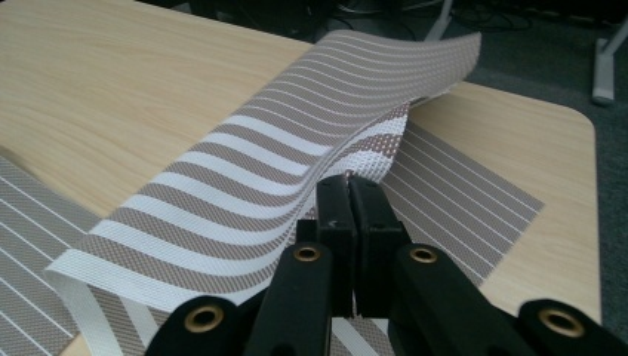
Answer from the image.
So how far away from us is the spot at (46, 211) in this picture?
The depth is 25.8 cm.
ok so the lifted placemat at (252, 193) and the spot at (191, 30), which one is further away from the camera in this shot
I'd go with the spot at (191, 30).
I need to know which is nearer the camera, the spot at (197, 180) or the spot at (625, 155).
The spot at (197, 180) sits closer.
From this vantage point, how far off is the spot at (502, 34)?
It's 170.5 cm away.
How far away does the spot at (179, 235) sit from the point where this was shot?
It's 22.1 cm away.
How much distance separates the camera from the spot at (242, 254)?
It's roughly 22.2 cm from the lens.
